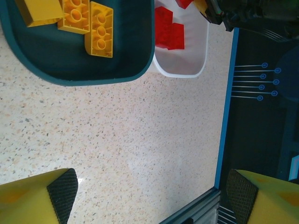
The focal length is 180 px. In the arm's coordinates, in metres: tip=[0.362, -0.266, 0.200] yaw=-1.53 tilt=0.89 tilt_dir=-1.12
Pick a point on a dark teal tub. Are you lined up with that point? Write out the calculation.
Dark teal tub: at (70, 63)
Going straight down, the gripper lands at: (36, 124)
Offset right in the image ≈ 0.043 m
Offset up in the image ≈ 0.074 m
Image right, in the arm's axes = (cos(yaw), sin(yaw)) = (cos(-1.53), sin(-1.53)) = (0.041, -0.999)
Image up, in the arm's axes = (-sin(yaw), cos(yaw)) = (0.999, 0.041)
Move = offset right × image right + offset up × image up = 0.043 × (0.041, -0.999) + 0.074 × (0.999, 0.041) = (0.076, -0.040) m
New position = tip + move = (0.362, -0.266) + (0.076, -0.040) = (0.438, -0.306) m
Length of the move = √(0.076² + (-0.040)²) = 0.086 m
Lined up (within 0.02 m)? 0.086 ≥ 0.02, so no
